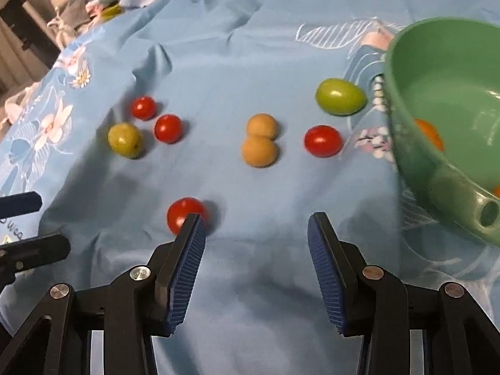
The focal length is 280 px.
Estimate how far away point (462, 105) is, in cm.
21.8
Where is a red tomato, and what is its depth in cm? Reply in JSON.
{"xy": [323, 141], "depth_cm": 21.7}
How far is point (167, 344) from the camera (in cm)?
13.9
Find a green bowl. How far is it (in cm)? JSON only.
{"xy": [484, 124], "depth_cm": 20.3}
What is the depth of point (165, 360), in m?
0.13
